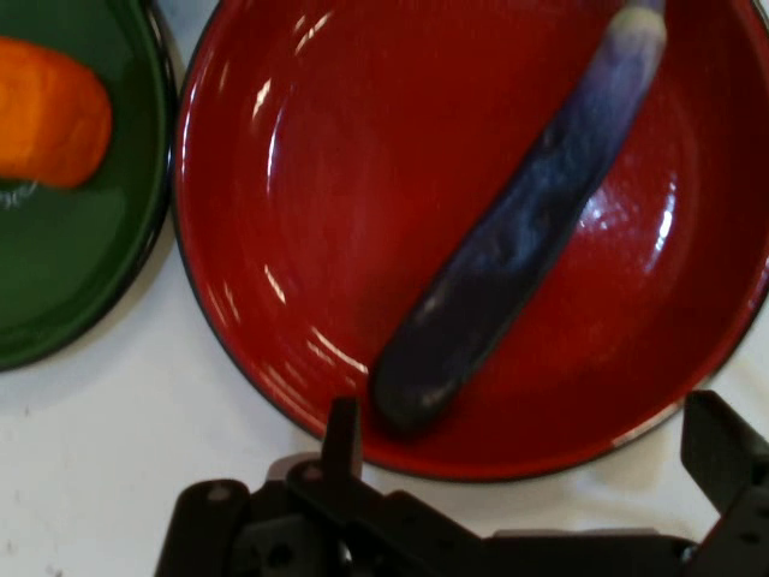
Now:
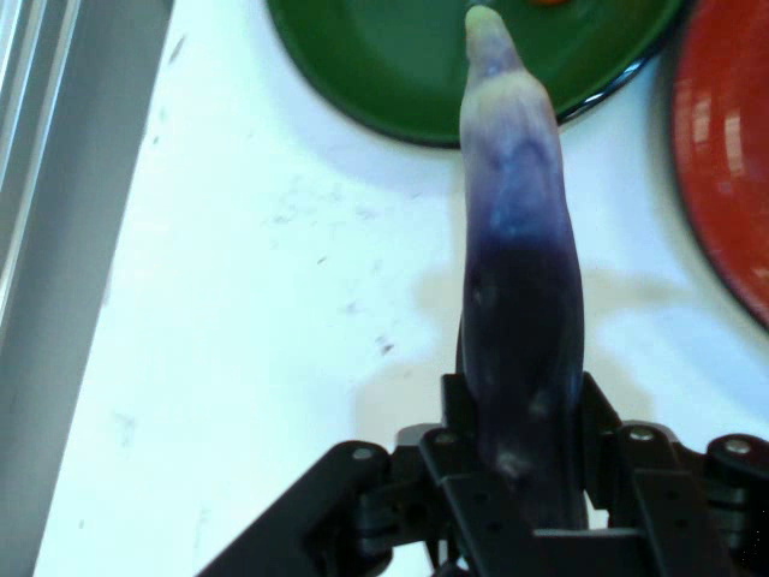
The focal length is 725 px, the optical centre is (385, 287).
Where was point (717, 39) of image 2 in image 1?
[205, 196]
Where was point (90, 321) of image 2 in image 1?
out of view
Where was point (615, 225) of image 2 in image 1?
[215, 379]
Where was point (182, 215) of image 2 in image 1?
out of view
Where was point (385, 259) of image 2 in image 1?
[23, 486]
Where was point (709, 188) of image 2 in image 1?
[253, 334]
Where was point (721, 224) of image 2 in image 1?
[276, 364]
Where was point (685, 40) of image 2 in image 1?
[171, 211]
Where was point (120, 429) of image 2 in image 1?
out of view
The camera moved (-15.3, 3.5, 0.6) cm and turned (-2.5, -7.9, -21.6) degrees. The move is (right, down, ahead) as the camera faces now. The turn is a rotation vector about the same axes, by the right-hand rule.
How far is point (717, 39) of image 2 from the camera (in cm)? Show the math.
Same point in image 1: (205, 196)
Lens distortion: small
Corrected for the turn = (205, 196) rotated by (2.5, 7.9, 21.6) degrees = (356, 126)
Disparity in x = 356 - 717 = -361 px
Pixels from centre = 356 - 385 = -29 px
Depth = (focal length * move right - pixels from centre * move ahead) / disparity = (725 * (-15.3) - (-29) * 0.6) / (-361) = (-11092.5 - (-17.4)) / (-361) = -11075.1 / (-361) = 30.7 cm
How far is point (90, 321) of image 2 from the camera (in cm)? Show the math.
Same point in image 1: out of view, so can't triangulate
Estimated depth: about 45.4 cm
